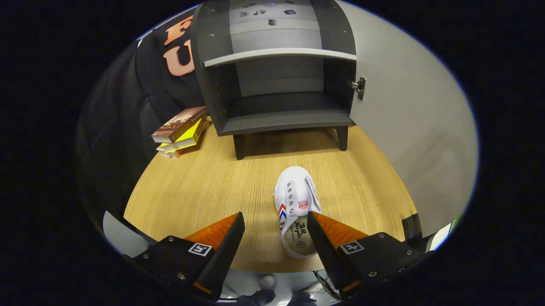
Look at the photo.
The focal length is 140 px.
Input: How far back from the lens is the spot at pixel [173, 173]? (in metres)
Output: ~0.408 m.
Input: Do you have the wooden tabletop in sight? (yes/no)
Output: Yes.
Input: Locate the shoe cabinet with one point.
Output: [276, 72]
